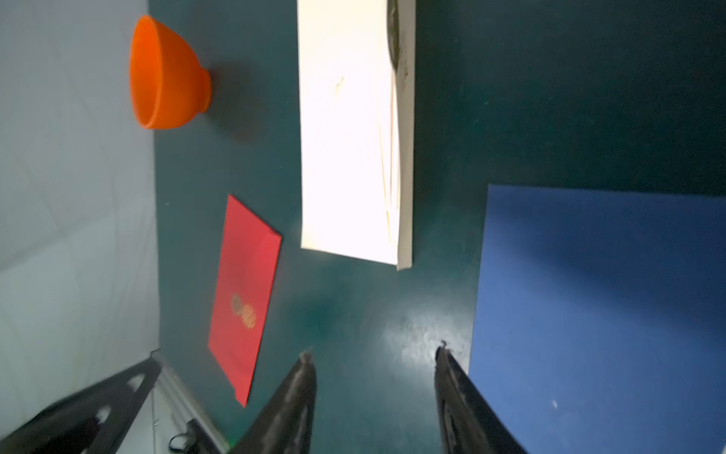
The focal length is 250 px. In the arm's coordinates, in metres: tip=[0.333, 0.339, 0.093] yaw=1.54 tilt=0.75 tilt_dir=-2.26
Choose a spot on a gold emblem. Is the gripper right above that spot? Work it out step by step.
Gold emblem: at (243, 311)
Where the gripper would land: (445, 308)
Offset right in the image: about -0.241 m
Offset up in the image: about -0.054 m
Image right, in the arm's axes = (cos(yaw), sin(yaw)) = (cos(1.54), sin(1.54)) = (0.031, 1.000)
Image up, in the arm's axes = (-sin(yaw), cos(yaw)) = (-1.000, 0.031)
Move = offset right * image right + offset up * image up = -0.241 * (0.031, 1.000) + (-0.054) * (-1.000, 0.031) = (0.047, -0.243) m
Target = tip + move = (0.333, 0.339) + (0.047, -0.243) = (0.380, 0.096) m
Distance to move = sqrt(0.047^2 + (-0.243)^2) = 0.248 m
Lined up (within 0.02 m)? 0.248 >= 0.02, so no
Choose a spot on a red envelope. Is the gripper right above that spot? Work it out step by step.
Red envelope: at (250, 241)
Where the gripper would land: (445, 308)
Offset right in the image: about -0.219 m
Offset up in the image: about 0.024 m
Image right, in the arm's axes = (cos(yaw), sin(yaw)) = (cos(1.54), sin(1.54)) = (0.031, 1.000)
Image up, in the arm's axes = (-sin(yaw), cos(yaw)) = (-1.000, 0.031)
Move = offset right * image right + offset up * image up = -0.219 * (0.031, 1.000) + 0.024 * (-1.000, 0.031) = (-0.031, -0.218) m
Target = tip + move = (0.333, 0.339) + (-0.031, -0.218) = (0.302, 0.121) m
Distance to move = sqrt((-0.031)^2 + (-0.218)^2) = 0.220 m
Lined up (within 0.02 m)? 0.220 >= 0.02, so no
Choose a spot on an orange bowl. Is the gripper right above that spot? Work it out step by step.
Orange bowl: at (170, 79)
Where the gripper would land: (445, 308)
Offset right in the image: about -0.272 m
Offset up in the image: about 0.182 m
Image right, in the arm's axes = (cos(yaw), sin(yaw)) = (cos(1.54), sin(1.54)) = (0.031, 1.000)
Image up, in the arm's axes = (-sin(yaw), cos(yaw)) = (-1.000, 0.031)
Move = offset right * image right + offset up * image up = -0.272 * (0.031, 1.000) + 0.182 * (-1.000, 0.031) = (-0.190, -0.266) m
Target = tip + move = (0.333, 0.339) + (-0.190, -0.266) = (0.143, 0.073) m
Distance to move = sqrt((-0.190)^2 + (-0.266)^2) = 0.327 m
Lined up (within 0.02 m)? 0.327 >= 0.02, so no
